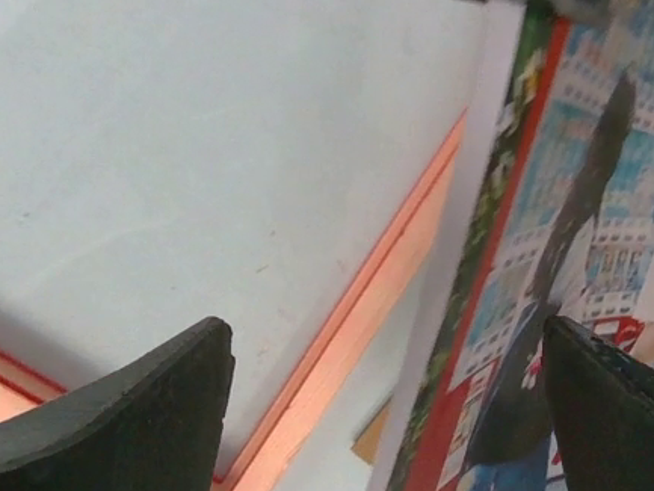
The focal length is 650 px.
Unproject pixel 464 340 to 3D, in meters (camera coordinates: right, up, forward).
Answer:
(0.036, -0.025, 0.165)

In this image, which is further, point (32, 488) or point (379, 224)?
point (379, 224)

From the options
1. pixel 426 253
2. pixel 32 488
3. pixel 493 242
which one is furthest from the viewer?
pixel 426 253

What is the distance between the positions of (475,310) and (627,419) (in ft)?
0.232

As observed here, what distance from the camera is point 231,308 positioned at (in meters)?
0.313

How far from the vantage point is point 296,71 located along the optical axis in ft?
1.021

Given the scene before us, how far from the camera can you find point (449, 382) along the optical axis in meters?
0.167

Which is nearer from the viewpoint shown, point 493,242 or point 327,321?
point 493,242

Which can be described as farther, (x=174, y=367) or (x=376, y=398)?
(x=376, y=398)

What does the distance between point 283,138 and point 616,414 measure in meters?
0.237

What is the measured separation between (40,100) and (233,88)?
86 mm

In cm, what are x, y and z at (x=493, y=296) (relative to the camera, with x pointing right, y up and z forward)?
(4.5, -1.4, 17.1)

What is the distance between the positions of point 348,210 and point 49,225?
0.450 ft

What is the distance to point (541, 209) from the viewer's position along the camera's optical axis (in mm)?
178

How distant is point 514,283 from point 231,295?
16.4 centimetres

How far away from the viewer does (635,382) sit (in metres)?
0.097

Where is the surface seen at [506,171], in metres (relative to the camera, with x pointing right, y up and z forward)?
(0.042, 0.017, 0.149)

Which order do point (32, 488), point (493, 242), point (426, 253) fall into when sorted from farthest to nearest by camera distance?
point (426, 253), point (493, 242), point (32, 488)

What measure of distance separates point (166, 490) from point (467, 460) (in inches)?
4.85

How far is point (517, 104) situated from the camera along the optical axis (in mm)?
140

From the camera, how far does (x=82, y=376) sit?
311mm

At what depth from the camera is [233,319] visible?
0.313 m

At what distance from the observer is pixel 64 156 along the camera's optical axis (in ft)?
1.011
